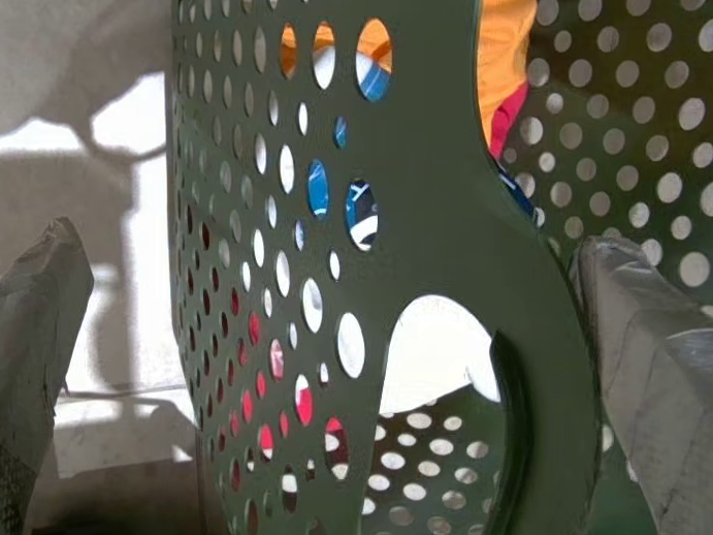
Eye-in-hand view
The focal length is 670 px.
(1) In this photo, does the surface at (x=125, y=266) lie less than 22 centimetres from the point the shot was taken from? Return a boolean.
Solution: false
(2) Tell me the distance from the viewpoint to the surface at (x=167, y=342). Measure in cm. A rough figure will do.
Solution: 53
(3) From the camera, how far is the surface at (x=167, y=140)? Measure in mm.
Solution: 484
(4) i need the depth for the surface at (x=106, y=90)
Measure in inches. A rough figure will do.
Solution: 18
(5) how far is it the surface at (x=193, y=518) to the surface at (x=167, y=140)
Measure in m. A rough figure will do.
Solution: 0.32
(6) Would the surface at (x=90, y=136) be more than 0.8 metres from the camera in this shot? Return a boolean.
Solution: false
